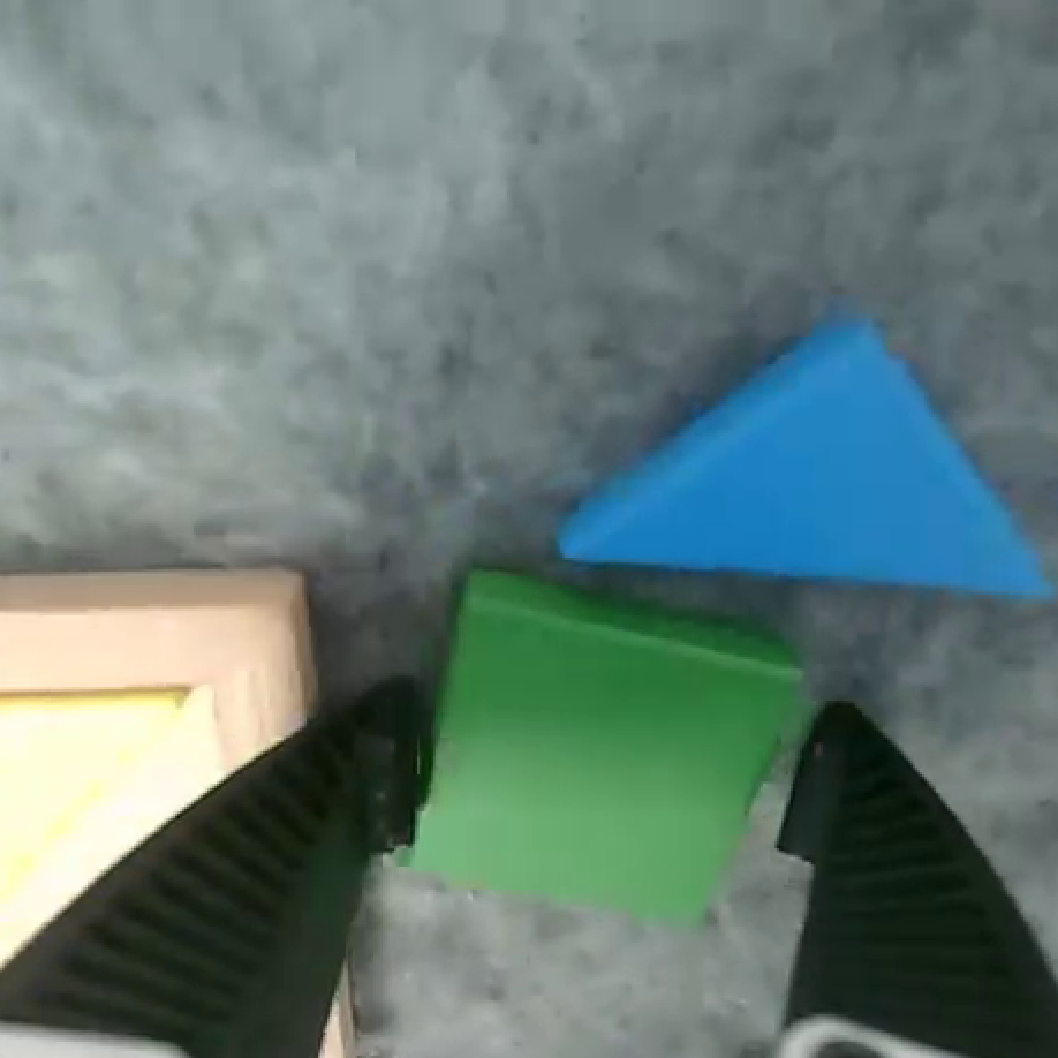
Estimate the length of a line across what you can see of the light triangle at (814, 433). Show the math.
Actual span ≈ 2.4 cm
Edge pixels: (803, 576), (823, 326)
Span in pixels = √((823 − 803)² + (576 − 326)²) = 251 px
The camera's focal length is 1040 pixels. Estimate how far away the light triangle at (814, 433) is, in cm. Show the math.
Depth = focal length × actual span ÷ span in pixels = 1040 × 2.4 ÷ 251 = 9.9 cm
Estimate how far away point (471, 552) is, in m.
0.11
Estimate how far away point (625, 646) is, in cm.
10.4
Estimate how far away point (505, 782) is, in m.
0.11
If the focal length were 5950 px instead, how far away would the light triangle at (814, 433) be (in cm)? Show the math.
Depth = focal length × actual span ÷ span in pixels = 5950 × 2.4 ÷ 251 = 56.9 cm
